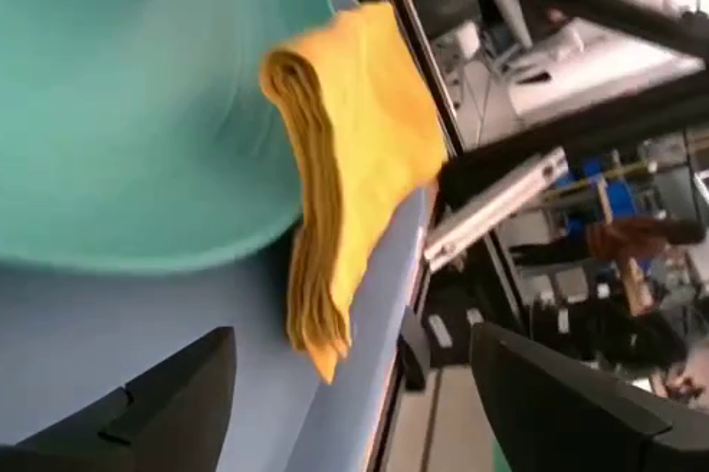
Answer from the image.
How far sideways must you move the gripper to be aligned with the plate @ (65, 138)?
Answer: My estimate is 7.6 cm to the left.
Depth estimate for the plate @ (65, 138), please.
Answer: 12.6 cm from the camera.
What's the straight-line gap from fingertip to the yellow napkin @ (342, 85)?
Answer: It measures 9.5 cm.
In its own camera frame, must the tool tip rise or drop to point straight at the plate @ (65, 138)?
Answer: Up.
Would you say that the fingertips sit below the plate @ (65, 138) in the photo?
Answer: Yes.
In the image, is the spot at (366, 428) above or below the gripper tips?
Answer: The spot at (366, 428) appears below the gripper tips in the image.
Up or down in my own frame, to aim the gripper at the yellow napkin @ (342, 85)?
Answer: It's up in the gripper's frame.
